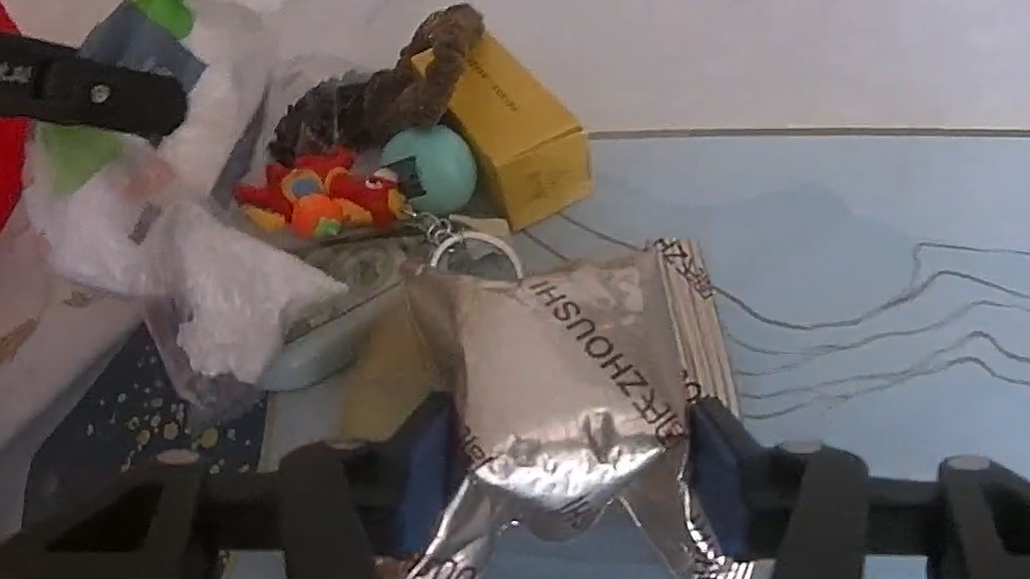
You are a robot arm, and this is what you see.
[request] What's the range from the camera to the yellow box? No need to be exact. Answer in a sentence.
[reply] It's about 229 mm away.
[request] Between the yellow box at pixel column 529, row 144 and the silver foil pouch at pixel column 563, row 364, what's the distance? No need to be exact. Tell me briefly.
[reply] Straight line: 103 mm.
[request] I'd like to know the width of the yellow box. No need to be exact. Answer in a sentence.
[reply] It measures about 31 mm.
